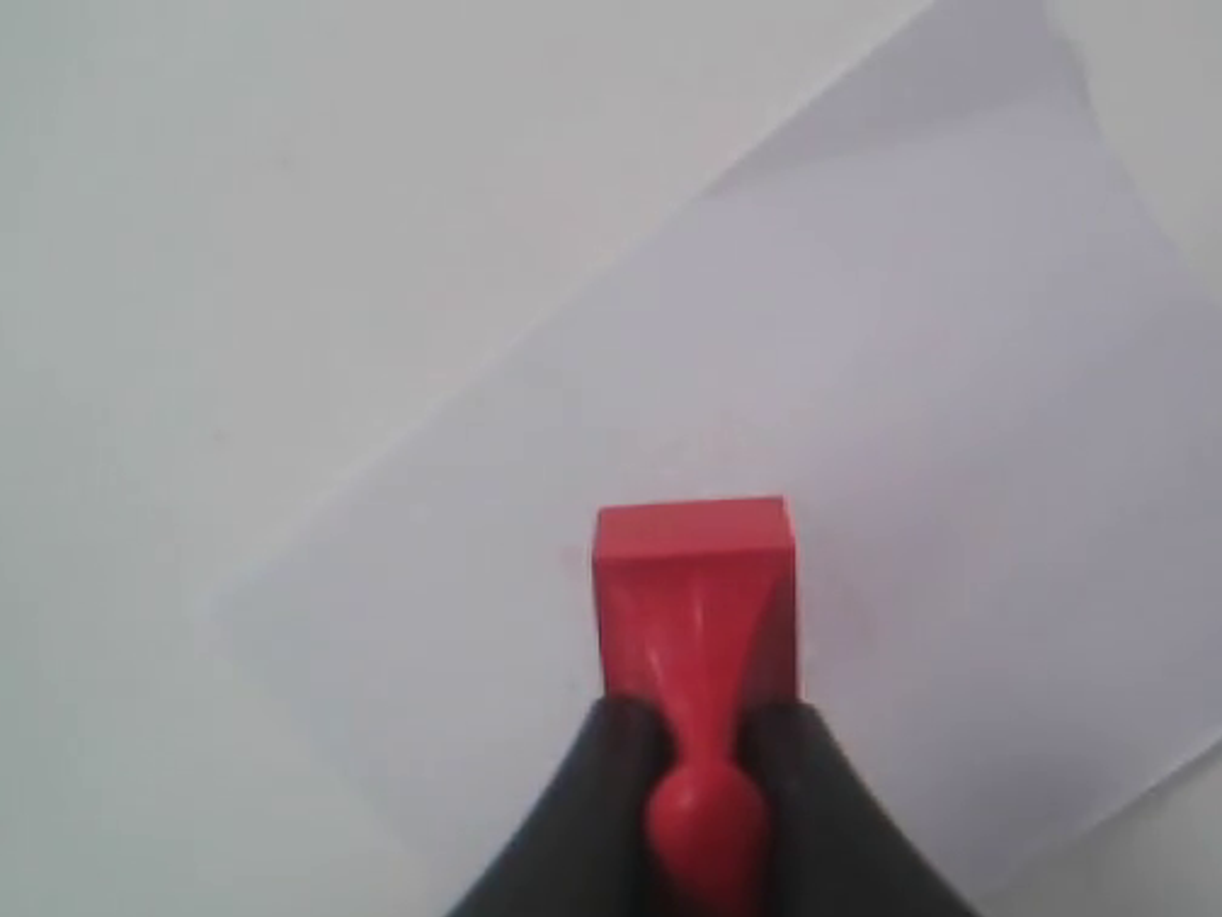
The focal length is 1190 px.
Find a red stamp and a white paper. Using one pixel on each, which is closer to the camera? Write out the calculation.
Red stamp: pixel (692, 571), depth ≈ 11.7 cm
White paper: pixel (963, 416), depth ≈ 16.9 cm
Comparison: 11.7 < 16.9
Closer: red stamp
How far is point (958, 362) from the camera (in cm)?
16.8
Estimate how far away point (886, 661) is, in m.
0.176
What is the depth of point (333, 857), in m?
0.186
